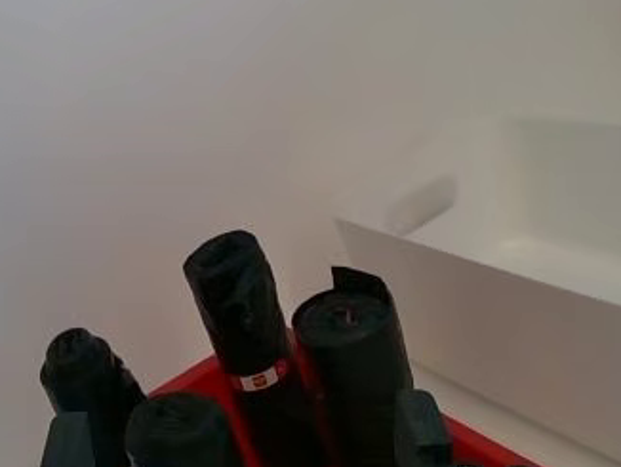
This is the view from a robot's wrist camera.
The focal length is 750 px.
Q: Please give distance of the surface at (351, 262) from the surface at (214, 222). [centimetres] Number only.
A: 11.1
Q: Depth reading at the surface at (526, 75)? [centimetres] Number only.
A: 74.0
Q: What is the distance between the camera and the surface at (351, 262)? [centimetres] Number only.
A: 54.0
